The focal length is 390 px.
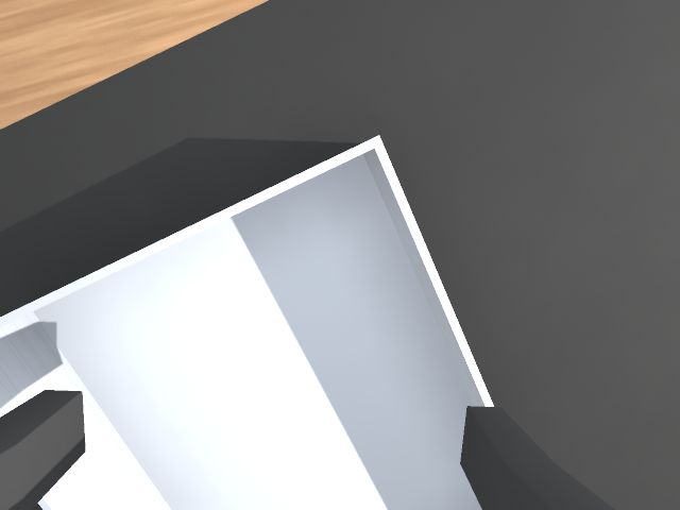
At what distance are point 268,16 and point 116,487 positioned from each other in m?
0.240

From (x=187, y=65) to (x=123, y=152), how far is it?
0.050 metres

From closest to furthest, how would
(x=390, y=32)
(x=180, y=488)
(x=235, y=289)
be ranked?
1. (x=390, y=32)
2. (x=235, y=289)
3. (x=180, y=488)

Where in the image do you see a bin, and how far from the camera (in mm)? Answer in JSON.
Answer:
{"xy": [262, 358], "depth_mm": 207}

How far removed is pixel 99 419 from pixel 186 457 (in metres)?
0.051

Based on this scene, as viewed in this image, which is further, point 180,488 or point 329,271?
point 180,488

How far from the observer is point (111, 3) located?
17.1 centimetres

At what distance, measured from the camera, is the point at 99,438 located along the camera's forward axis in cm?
20.3

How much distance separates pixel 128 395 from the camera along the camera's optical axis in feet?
0.690

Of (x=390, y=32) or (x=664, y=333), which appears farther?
(x=664, y=333)

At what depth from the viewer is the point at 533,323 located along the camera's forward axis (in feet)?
0.691

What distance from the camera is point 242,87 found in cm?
18.0

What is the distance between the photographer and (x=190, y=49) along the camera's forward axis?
6.92 inches

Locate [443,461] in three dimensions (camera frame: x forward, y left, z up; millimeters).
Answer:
(225, -59, -119)

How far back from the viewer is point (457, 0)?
17.4 centimetres

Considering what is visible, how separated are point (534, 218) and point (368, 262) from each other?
8.7 centimetres

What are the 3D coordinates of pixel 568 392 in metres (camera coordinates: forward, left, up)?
(0.221, -0.129, -0.077)

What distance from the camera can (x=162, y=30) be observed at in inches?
6.85
